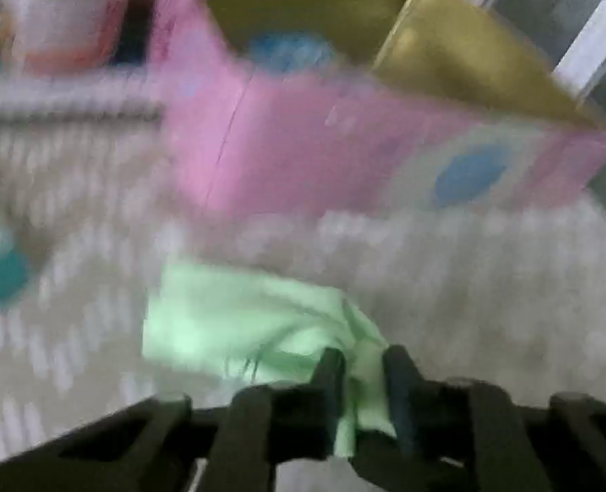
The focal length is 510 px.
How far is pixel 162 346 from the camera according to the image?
6.30 inches

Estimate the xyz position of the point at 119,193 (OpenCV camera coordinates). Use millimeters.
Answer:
(-77, -22, 205)

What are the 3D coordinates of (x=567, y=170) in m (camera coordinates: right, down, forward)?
(0.173, -0.050, 0.302)

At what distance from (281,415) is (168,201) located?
0.441 feet

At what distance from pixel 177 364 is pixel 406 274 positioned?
116mm

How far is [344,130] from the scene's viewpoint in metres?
0.20

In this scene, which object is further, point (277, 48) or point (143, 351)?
point (277, 48)

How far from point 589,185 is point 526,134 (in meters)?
0.29

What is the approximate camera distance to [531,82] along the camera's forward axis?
15.27 inches

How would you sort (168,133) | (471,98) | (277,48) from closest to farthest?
(168,133) → (277,48) → (471,98)

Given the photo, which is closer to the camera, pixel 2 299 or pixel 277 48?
pixel 2 299

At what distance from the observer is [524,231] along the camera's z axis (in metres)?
0.30

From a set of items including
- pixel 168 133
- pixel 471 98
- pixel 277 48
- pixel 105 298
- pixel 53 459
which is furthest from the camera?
pixel 471 98

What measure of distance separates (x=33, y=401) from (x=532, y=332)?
221 mm

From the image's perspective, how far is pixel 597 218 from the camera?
14.14 inches

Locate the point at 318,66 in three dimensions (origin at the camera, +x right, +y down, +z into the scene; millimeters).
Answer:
(7, -102, 278)

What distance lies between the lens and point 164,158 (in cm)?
22.9

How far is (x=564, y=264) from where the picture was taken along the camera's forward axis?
0.951 feet

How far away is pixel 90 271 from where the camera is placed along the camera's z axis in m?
0.17

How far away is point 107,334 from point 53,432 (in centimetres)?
4.0

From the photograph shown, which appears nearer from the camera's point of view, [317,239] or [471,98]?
[317,239]

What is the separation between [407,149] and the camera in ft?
0.74

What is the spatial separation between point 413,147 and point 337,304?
96mm
